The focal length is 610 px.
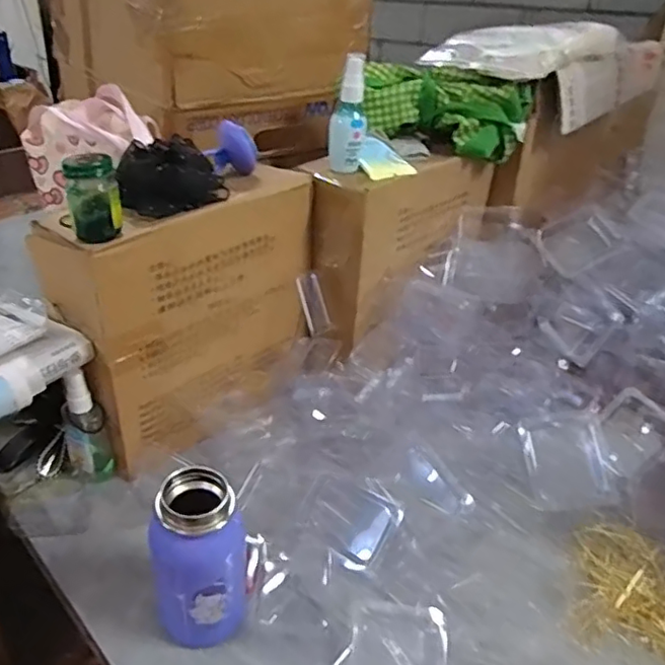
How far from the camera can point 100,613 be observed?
50.5 centimetres

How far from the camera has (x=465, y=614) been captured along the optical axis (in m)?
0.552

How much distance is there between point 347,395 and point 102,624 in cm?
35.7

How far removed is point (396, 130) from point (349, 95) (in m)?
0.145

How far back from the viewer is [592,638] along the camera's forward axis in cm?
52.5

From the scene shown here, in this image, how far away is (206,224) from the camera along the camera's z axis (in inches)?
23.25

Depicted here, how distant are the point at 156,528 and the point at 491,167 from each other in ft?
2.115

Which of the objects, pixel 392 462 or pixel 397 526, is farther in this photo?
pixel 392 462

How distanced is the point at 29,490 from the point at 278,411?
0.285m

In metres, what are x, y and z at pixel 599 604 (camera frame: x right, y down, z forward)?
(0.226, 0.234, 0.549)

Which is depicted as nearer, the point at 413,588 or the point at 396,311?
the point at 413,588

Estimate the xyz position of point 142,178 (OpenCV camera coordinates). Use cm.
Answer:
(-18.2, -14.7, 56.3)

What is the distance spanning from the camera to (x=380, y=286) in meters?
0.747

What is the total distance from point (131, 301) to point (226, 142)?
0.707 ft

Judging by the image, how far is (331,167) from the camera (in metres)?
0.699

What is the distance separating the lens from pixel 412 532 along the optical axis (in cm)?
56.9

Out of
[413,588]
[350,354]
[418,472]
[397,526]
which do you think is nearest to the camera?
[413,588]

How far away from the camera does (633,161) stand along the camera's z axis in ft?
3.328

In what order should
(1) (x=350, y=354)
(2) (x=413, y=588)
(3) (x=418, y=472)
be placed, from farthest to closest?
(1) (x=350, y=354)
(3) (x=418, y=472)
(2) (x=413, y=588)

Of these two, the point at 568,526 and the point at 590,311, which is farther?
the point at 590,311

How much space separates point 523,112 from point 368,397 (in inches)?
15.78

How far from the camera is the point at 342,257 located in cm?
70.6

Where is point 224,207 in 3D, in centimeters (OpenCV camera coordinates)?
(-11.0, -12.6, 60.2)
